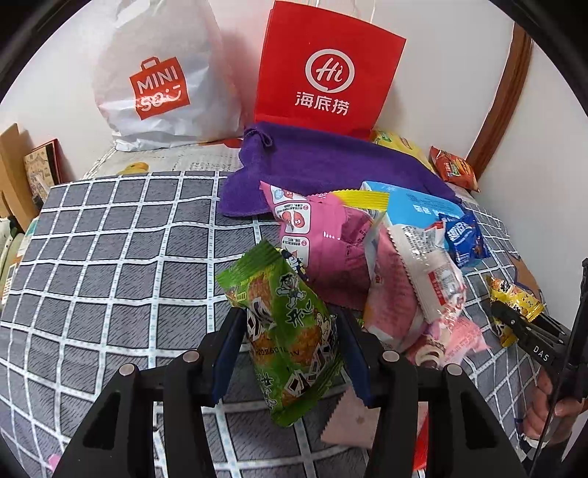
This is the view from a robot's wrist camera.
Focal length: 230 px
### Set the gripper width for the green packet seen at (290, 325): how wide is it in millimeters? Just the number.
40

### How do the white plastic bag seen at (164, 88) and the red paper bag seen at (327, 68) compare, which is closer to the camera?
white plastic bag

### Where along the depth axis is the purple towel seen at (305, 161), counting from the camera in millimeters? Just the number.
325

